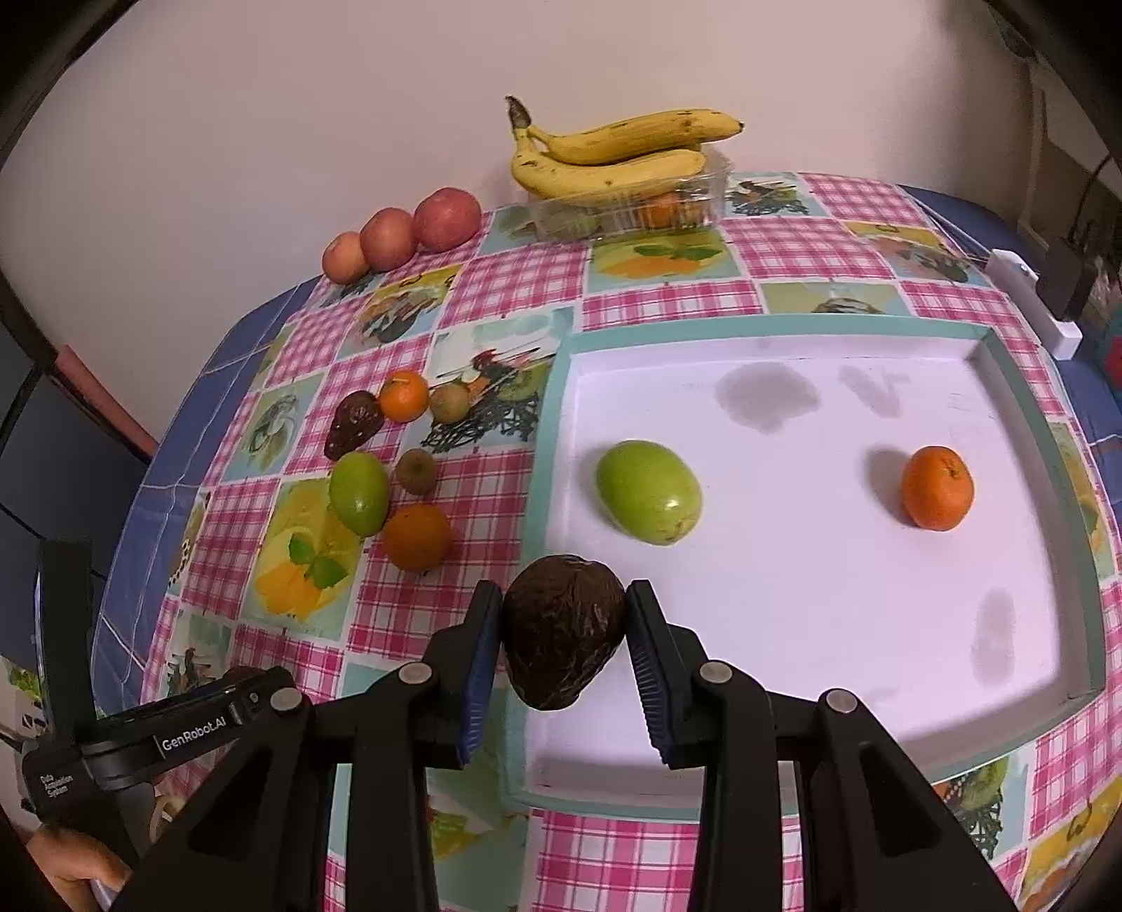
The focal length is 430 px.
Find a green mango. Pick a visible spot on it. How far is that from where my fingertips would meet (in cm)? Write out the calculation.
Where the fingertips would meet: at (562, 600), depth ~ 12.9 cm
Green mango: at (649, 492), depth ~ 16.7 cm
Ahead = object depth - fingertip depth = 16.7 - 12.9 = 3.8 cm
Right of the fingertips ~ 3.5 cm
Down from the fingertips ~ -3.2 cm
Distance = sqrt(ahead**2 + right**2 + down**2) = sqrt(3.8**2 + 3.5**2 + (-3.2)**2) = 6.1 cm
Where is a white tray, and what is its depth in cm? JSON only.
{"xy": [807, 597], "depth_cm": 15.7}
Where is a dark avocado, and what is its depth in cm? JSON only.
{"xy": [563, 642], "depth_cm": 10.2}
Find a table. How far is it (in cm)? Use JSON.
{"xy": [653, 302], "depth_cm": 27.0}
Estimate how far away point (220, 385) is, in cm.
47.4
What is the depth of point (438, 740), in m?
0.06
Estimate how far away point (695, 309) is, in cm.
25.8
